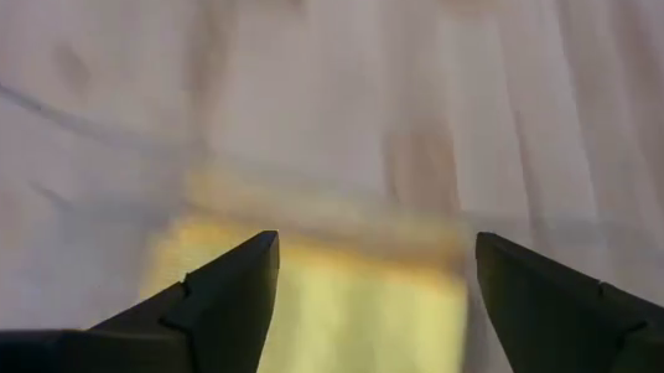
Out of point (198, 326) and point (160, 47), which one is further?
point (160, 47)

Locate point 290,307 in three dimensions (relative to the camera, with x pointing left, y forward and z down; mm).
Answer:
(20, 194, 58)

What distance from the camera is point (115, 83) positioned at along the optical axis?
0.728 ft

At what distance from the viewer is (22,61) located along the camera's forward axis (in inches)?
8.58

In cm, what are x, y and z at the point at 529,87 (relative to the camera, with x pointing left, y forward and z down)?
(-13.0, 25.9, -6.5)

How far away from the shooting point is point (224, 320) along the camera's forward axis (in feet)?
0.233

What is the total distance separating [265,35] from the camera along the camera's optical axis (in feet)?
0.795

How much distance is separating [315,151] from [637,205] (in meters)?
0.207

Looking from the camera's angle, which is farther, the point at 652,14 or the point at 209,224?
the point at 652,14

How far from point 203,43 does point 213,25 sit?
1.4cm

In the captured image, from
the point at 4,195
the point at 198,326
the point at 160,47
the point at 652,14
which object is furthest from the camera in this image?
the point at 652,14

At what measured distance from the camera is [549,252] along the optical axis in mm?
231

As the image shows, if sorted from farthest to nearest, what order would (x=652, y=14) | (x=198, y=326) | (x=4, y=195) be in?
(x=652, y=14), (x=4, y=195), (x=198, y=326)

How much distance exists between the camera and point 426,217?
0.226 metres

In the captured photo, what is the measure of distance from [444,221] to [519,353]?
5.71 inches

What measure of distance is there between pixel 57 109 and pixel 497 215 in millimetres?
250

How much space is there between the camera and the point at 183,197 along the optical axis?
21.0cm

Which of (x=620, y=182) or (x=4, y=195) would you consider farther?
(x=620, y=182)

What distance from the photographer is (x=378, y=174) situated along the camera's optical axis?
22.9 cm

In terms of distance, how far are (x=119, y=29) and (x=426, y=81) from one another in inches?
7.26

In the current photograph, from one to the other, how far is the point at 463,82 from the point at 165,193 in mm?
190

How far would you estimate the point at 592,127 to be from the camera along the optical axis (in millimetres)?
258

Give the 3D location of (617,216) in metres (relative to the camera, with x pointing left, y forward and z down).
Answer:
(-0.178, 0.244, 0.019)
